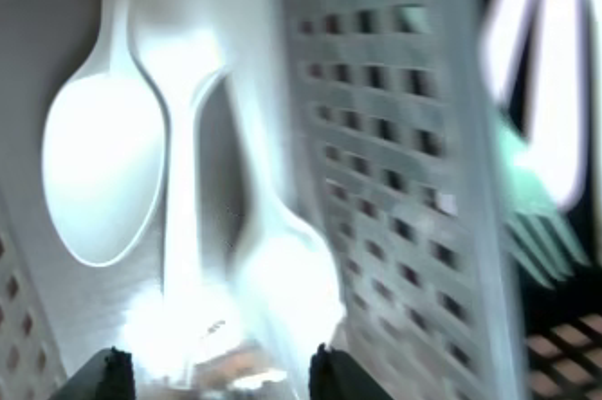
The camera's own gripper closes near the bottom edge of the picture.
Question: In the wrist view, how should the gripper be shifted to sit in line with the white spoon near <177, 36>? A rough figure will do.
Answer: Left 1 cm, then up 3 cm.

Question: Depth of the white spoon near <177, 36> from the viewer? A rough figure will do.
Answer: 18 cm.

